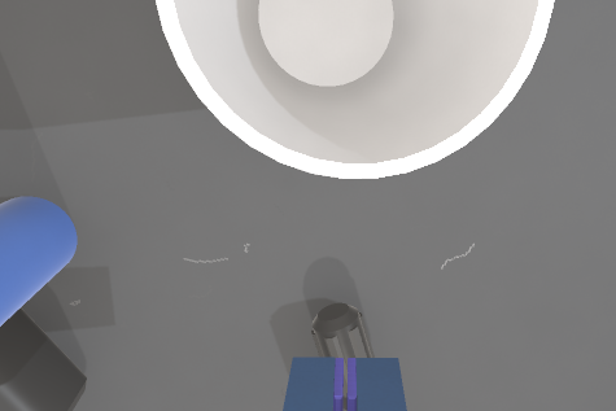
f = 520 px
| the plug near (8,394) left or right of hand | left |
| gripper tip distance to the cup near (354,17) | 119 millimeters |
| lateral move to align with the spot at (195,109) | left: 52 millimeters |
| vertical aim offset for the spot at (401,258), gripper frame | up: 5 millimeters |
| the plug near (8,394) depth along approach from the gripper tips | 30 millimeters |
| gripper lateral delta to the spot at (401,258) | right: 21 millimeters |
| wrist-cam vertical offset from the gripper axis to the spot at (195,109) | up: 64 millimeters |
